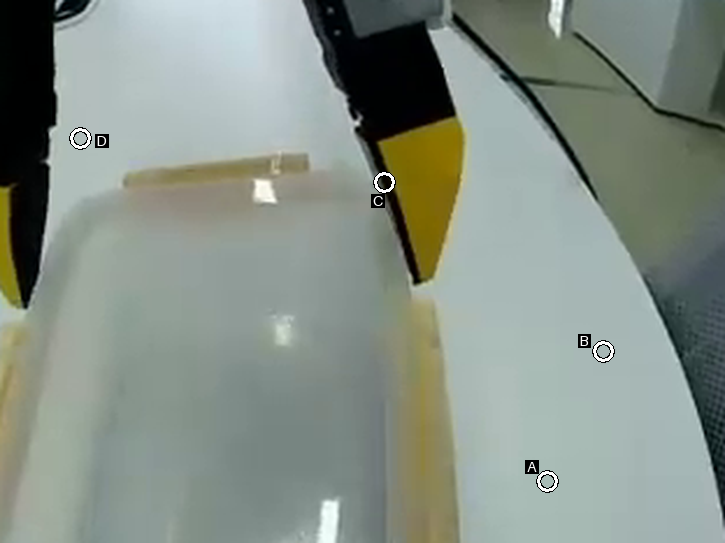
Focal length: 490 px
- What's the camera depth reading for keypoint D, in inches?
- 11.8 inches.
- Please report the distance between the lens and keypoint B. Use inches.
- About 8.2 inches.
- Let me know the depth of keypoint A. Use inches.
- 6.7 inches.
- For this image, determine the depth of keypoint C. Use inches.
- Somewhere near 4.7 inches.
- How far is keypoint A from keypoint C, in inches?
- Around 5.1 inches.
